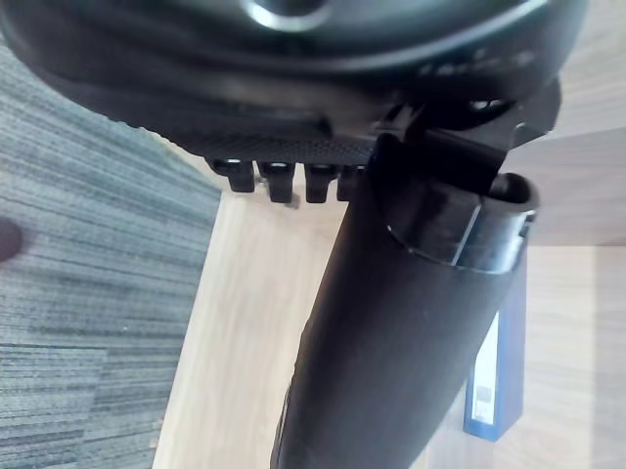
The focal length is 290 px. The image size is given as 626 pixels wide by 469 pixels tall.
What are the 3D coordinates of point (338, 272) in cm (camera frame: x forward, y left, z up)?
(5.3, -0.3, -0.4)

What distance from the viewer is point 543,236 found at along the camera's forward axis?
1.663 feet

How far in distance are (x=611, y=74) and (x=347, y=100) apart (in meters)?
0.28

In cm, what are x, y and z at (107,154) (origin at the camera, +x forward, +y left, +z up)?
(46.8, 34.6, 15.0)

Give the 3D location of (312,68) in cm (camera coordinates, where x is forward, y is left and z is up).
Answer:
(4.1, 0.2, 2.5)

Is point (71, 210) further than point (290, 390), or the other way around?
point (71, 210)

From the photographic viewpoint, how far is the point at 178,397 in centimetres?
53.1

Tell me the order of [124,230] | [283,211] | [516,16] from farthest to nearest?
1. [283,211]
2. [124,230]
3. [516,16]

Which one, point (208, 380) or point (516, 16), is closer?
point (516, 16)

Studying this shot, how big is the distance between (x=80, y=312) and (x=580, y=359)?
2.603 ft

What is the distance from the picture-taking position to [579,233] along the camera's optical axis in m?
0.47

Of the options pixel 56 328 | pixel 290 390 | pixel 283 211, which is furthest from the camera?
pixel 283 211

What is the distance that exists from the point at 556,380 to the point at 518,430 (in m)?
0.11

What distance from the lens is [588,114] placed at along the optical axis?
0.798ft

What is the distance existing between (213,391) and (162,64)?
0.61m

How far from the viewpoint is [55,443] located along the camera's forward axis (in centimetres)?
41.4

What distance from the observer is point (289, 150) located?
0.07 meters

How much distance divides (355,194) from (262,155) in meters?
0.03

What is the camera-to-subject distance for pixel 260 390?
0.62 meters

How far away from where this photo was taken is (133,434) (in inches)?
19.45

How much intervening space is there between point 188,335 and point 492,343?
508 mm

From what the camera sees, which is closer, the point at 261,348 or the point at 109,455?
the point at 109,455

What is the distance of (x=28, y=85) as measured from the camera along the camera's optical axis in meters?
0.39
